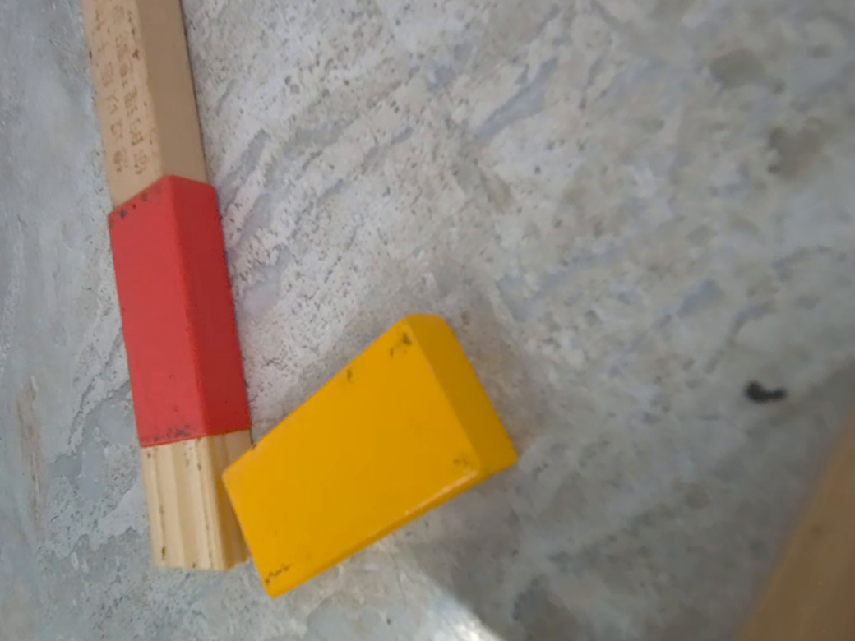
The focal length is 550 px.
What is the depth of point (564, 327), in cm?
9.4
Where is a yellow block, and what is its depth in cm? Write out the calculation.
Pixel: (363, 457)
Opposite edges: (319, 390), (397, 529)
Size in the image = √((397 − 319)² + (529 − 390)²) = 159 px
True size ≈ 2.8 cm
Distance from the camera = focal length × true size ÷ size in the image = 550 × 2.8 ÷ 159 = 9.7 cm
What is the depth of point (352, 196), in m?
0.119
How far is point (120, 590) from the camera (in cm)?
18.5
